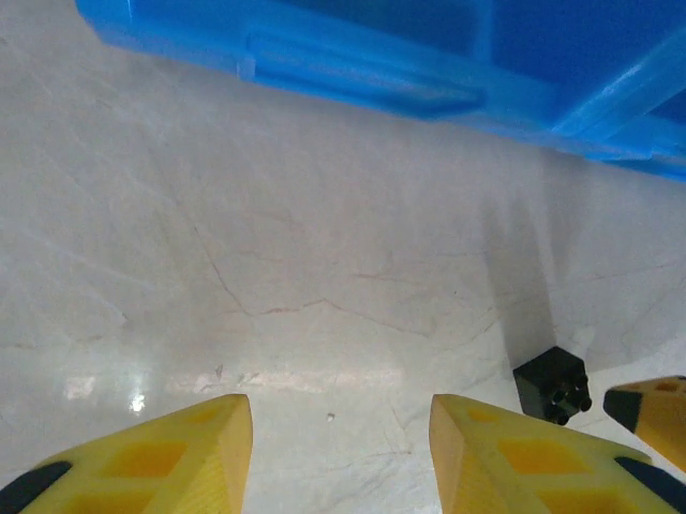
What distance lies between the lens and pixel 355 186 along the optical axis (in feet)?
0.602

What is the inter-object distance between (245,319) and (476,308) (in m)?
0.118

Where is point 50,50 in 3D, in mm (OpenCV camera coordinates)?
(-96, -69, 139)

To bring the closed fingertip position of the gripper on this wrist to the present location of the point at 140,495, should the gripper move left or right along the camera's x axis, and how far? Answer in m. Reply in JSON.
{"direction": "left", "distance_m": 0.028}

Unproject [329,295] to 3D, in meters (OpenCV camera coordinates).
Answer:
(-0.003, 0.017, 0.191)

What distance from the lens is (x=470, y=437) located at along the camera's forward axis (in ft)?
0.228

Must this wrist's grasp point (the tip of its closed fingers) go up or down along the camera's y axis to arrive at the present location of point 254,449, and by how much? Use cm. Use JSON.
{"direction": "down", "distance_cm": 5.4}

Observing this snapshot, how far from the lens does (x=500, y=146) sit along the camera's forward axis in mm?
202

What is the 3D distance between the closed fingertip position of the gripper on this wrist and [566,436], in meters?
0.044

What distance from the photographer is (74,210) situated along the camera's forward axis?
152 mm

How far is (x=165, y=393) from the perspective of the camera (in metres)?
0.177

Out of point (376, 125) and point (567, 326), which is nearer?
point (376, 125)

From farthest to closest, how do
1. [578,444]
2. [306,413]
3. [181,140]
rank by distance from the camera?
[306,413] → [181,140] → [578,444]

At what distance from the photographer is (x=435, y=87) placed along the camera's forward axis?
0.128 meters

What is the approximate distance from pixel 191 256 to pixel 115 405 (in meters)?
0.070

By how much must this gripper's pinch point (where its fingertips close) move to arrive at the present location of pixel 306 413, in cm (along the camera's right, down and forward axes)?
(-1.6, 3.9, 10.8)

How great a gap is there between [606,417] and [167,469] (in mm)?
294

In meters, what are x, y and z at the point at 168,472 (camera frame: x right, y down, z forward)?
(-0.027, 0.035, 0.067)

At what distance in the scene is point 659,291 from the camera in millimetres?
261

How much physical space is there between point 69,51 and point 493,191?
0.184m

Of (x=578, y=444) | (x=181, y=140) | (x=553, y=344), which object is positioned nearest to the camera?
(x=578, y=444)

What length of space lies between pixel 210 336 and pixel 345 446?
0.091 meters

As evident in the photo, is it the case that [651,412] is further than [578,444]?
Yes

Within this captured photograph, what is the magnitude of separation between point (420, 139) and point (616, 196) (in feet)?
0.421

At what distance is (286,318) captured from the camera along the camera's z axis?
187mm

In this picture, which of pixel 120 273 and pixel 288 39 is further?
pixel 120 273

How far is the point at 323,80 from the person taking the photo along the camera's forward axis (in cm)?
13.4
